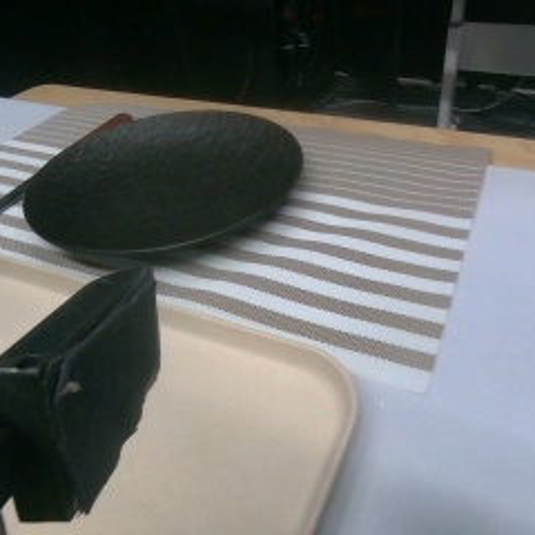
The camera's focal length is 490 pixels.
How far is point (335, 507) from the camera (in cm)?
19.6
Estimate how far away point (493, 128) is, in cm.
180.8
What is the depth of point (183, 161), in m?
0.408
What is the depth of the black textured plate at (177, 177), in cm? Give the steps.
Physical span: about 20.2 cm
Edge pixels: (25, 213), (299, 152)
Apparent span = sqrt((299 - 25)^2 + (213 - 152)^2) = 281 px
Depth = focal length * physical span / apparent span = 490 * 20.2 / 281 = 35.2 cm
